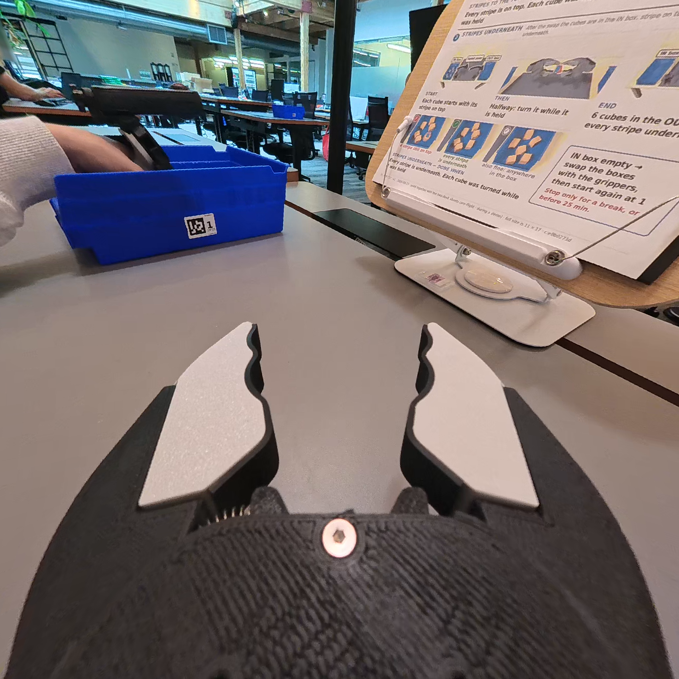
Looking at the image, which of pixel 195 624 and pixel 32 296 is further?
pixel 32 296

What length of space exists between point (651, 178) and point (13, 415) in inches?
17.94

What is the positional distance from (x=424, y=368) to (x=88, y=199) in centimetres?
40.1

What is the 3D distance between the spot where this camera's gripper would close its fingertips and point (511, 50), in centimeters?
32.2

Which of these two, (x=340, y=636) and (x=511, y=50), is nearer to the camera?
(x=340, y=636)

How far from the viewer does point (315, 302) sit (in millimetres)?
332

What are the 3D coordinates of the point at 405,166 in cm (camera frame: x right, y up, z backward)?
(7.6, 19.9, -32.7)

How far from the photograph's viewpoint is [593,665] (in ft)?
0.123

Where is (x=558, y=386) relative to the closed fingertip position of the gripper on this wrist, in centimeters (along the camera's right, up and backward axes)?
(19.5, -5.0, -11.0)

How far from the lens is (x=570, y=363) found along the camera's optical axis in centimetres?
28.1

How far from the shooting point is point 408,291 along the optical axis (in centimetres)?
36.9

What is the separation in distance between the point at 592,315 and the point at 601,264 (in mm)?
193

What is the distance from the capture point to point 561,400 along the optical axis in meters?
0.242

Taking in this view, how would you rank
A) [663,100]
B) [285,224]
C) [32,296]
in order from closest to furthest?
1. [663,100]
2. [32,296]
3. [285,224]

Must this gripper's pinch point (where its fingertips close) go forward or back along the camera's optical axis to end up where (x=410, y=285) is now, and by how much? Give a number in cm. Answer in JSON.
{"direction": "forward", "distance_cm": 23.8}

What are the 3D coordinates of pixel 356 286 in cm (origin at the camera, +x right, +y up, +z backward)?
(2.2, 6.9, -36.9)

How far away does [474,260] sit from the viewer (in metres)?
0.450

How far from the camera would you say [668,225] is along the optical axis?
0.182 meters

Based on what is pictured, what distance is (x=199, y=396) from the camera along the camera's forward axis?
0.276ft

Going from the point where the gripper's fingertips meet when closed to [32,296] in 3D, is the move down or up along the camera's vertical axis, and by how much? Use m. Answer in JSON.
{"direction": "up", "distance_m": 0.037}

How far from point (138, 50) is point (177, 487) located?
7861mm

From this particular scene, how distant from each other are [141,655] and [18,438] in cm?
22.7

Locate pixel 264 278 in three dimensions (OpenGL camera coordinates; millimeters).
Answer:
(-96, 78, -367)

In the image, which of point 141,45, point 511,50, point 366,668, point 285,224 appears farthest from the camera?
point 141,45

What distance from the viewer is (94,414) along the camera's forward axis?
0.648ft

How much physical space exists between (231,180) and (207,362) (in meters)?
0.384

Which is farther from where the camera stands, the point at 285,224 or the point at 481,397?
the point at 285,224
